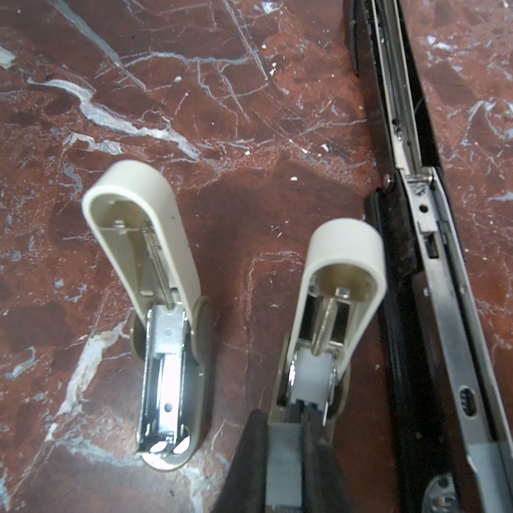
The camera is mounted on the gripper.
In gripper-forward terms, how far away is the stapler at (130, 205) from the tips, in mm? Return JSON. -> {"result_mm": 20}
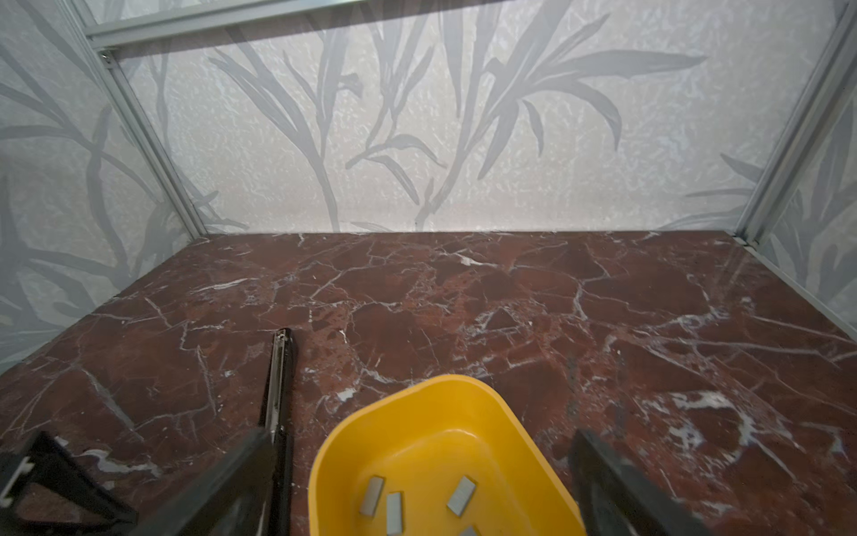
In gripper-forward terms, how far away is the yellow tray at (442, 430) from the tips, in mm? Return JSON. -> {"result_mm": 139}
